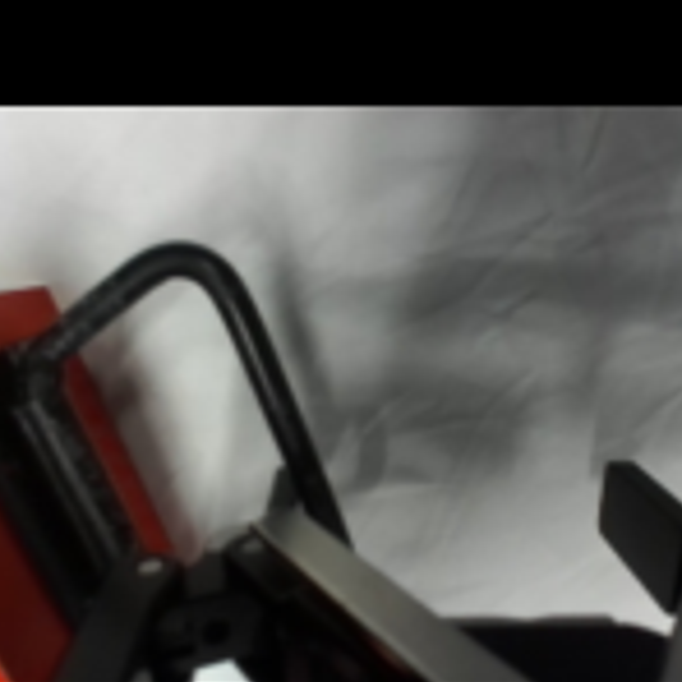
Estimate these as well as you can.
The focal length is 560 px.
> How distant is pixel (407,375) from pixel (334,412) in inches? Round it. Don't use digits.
One inch
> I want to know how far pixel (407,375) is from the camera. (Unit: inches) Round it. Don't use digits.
Seven inches
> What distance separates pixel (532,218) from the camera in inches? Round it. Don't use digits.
Six inches
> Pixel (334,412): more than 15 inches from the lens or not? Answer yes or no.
No
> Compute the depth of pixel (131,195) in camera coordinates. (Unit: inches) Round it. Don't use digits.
Seven inches
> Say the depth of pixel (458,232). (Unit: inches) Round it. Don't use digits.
Six inches
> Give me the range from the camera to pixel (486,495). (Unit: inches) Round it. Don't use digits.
Seven inches
